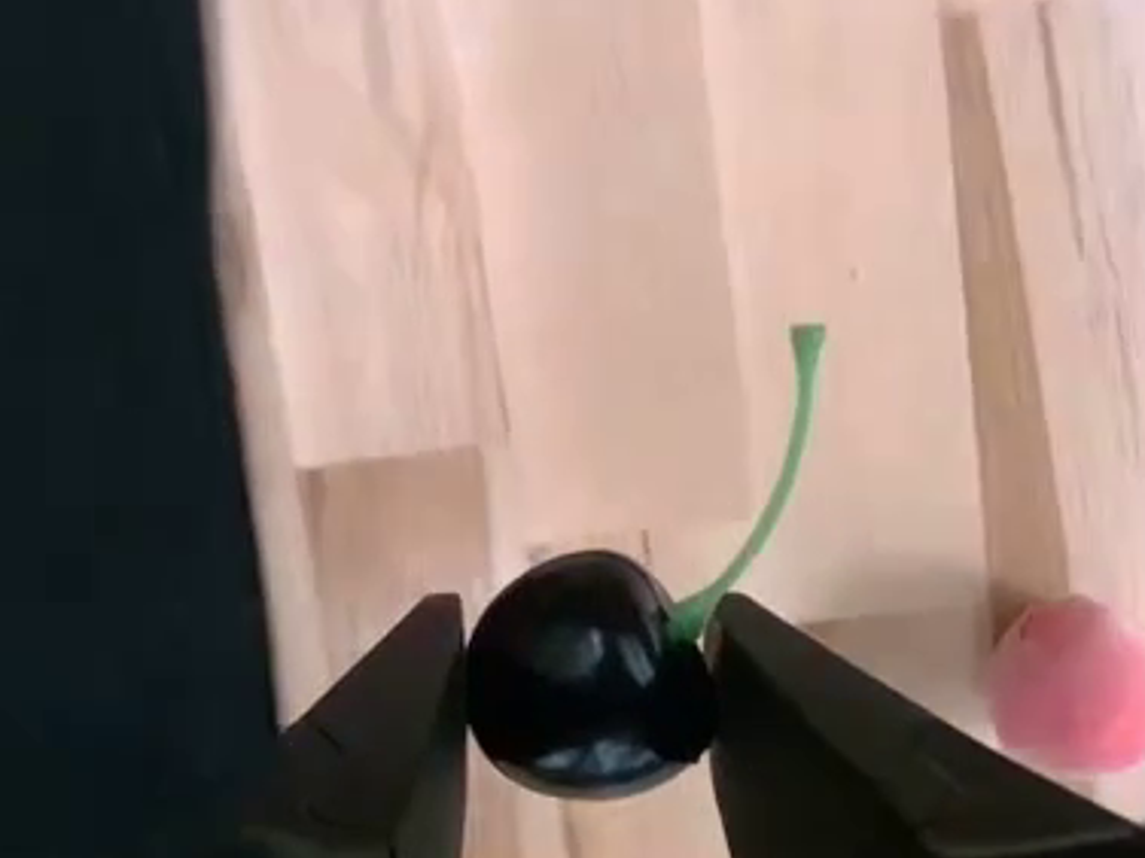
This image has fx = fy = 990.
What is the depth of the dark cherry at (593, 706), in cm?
9.9
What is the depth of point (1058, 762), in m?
0.18
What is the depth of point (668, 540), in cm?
19.7
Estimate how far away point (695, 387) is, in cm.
19.3
